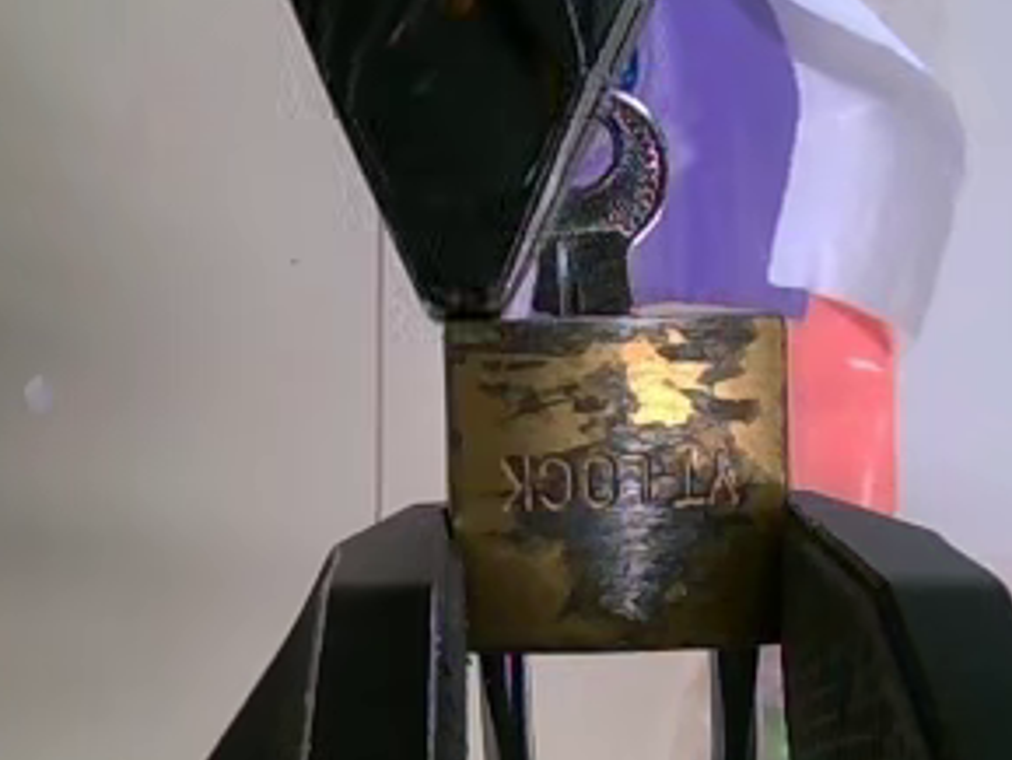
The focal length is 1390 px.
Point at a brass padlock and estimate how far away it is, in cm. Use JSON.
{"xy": [618, 439], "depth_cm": 9.5}
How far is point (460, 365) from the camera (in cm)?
9.4
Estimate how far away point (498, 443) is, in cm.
9.5
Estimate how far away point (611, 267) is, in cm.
9.8
